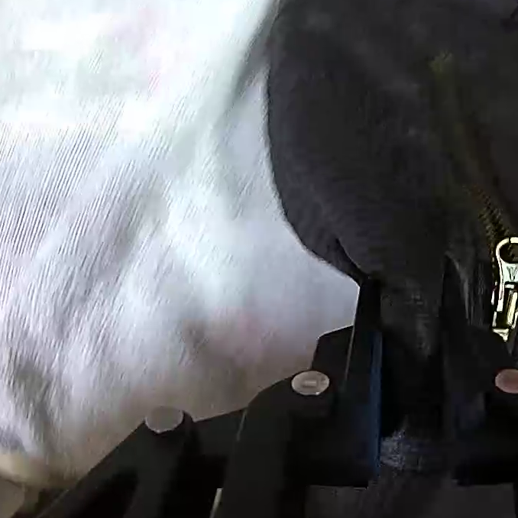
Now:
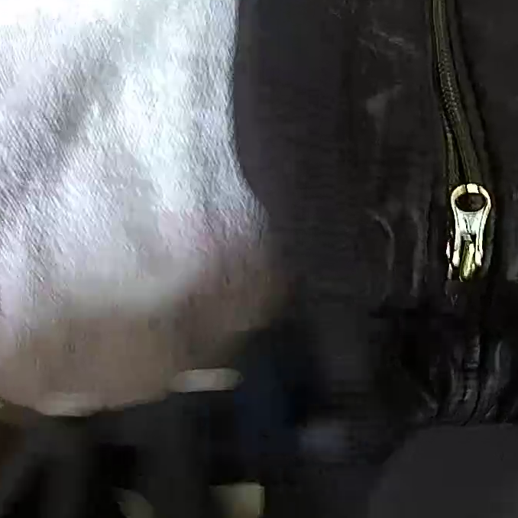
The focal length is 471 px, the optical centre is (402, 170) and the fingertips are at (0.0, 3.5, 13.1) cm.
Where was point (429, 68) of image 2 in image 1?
[448, 156]
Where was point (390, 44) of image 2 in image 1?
[409, 138]
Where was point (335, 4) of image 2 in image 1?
[354, 111]
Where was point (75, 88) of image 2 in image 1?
[128, 210]
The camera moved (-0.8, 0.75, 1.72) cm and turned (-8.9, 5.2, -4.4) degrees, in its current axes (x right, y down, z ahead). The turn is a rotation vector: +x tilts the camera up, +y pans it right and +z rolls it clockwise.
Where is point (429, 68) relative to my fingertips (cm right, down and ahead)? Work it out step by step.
Same point in image 1: (448, 156)
Lens distortion: too large to triangulate
Depth ≈ 14.7 cm
Right of the camera = (x - centre x) × depth / focal length = (429 - 402) × 14.7 / 471 = 0.8 cm
Down from the camera = (y - centre y) × depth / focal length = (68 - 170) × 14.7 / 471 = -3.2 cm
Offset = (right, down, depth) - fingertips = (0.8, -3.2, 14.7) - (0.0, 3.5, 13.1) = (0.8, -6.7, 1.6) cm
Between the fingers? no
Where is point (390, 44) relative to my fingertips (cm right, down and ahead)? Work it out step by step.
Same point in image 1: (409, 138)
Lens distortion: too large to triangulate
Depth ≈ 14.8 cm
Right of the camera = (x - centre x) × depth / focal length = (390 - 402) × 14.8 / 471 = -0.4 cm
Down from the camera = (y - centre y) × depth / focal length = (44 - 170) × 14.8 / 471 = -4.0 cm
Offset = (right, down, depth) - fingertips = (-0.4, -4.0, 14.8) - (0.0, 3.5, 13.1) = (-0.4, -7.5, 1.7) cm
Between the fingers? no
